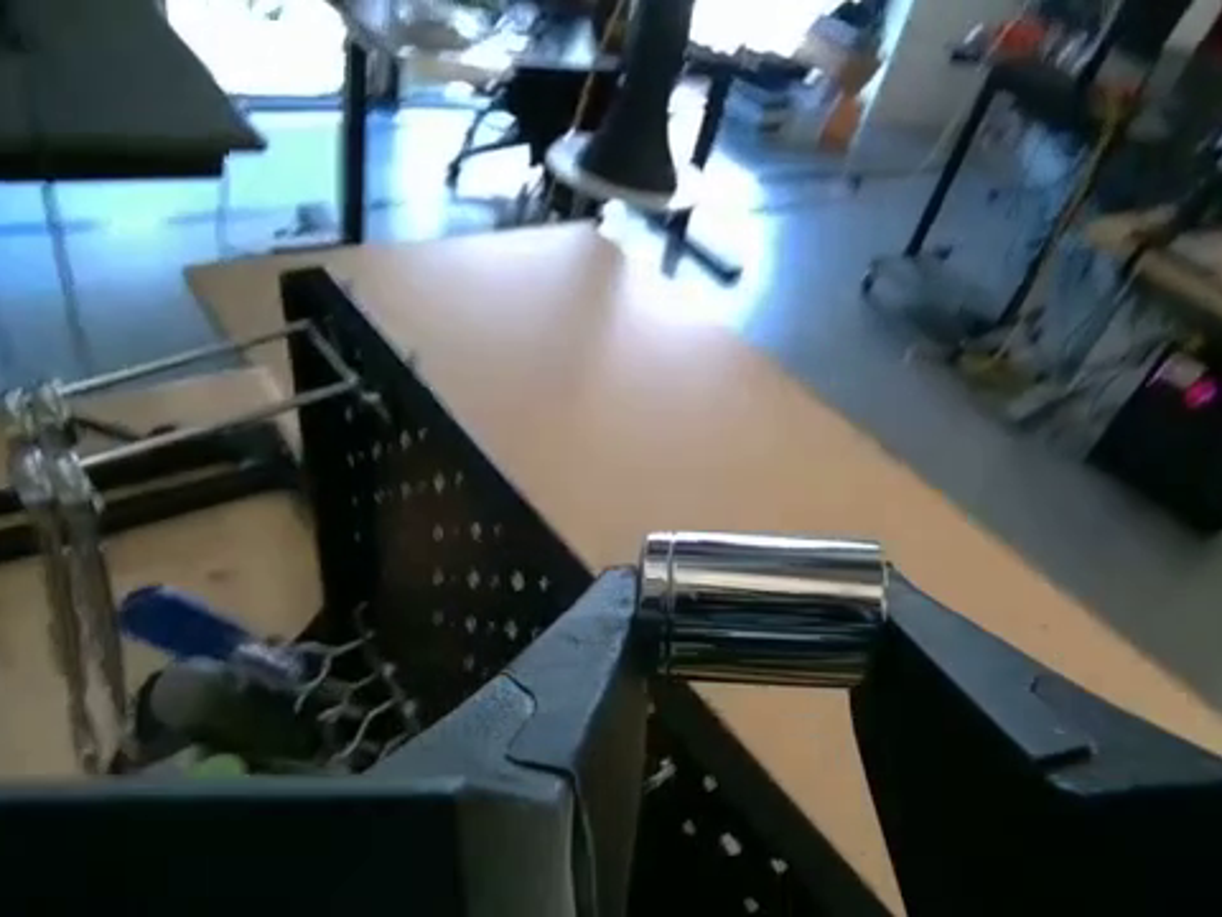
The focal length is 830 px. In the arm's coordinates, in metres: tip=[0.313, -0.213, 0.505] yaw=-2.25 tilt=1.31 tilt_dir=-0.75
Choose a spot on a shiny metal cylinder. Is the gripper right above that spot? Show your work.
Shiny metal cylinder: at (765, 607)
Spot straight below the gripper: below the picture
Error right in the picture ≈ -0.004 m
Error up in the picture ≈ -0.015 m (measured in the arm's xy plane; from this camera angle, the point appears above the landing spot)
Picture right, in the arm's axes = (cos(yaw), sin(yaw)) = (cos(-2.25), sin(-2.25)) = (-0.628, -0.778)
Picture up, in the arm's axes = (-sin(yaw), cos(yaw)) = (0.778, -0.628)
Move = error right · picture right + error up · picture up = -0.004 · (-0.628, -0.778) + (-0.015) · (0.778, -0.628) = (-0.009, 0.013) m
Target = tip + move = (0.313, -0.213) + (-0.009, 0.013) = (0.304, -0.200) m
Distance to move = √((-0.009)² + 0.013²) = 0.016 m
Lined up (within 0.02 m)? 0.016 < 0.02, so yes
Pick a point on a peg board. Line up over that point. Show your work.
Peg board: at (441, 574)
Spot straight below the gripper: below the picture
Error right in the picture ≈ -0.057 m
Error up in the picture ≈ 0.144 m
Picture right, in the arm's axes = (cos(yaw), sin(yaw)) = (cos(-2.25), sin(-2.25)) = (-0.628, -0.778)
Picture up, in the arm's axes = (-sin(yaw), cos(yaw)) = (0.778, -0.628)
Move = error right · picture right + error up · picture up = -0.057 · (-0.628, -0.778) + 0.144 · (0.778, -0.628) = (0.148, -0.046) m
Target = tip + move = (0.313, -0.213) + (0.148, -0.046) = (0.461, -0.259) m
Distance to move = √(0.148² + (-0.046)²) = 0.155 m
Lined up before the move (within 0.02 m)? 0.155 ≥ 0.02, so no
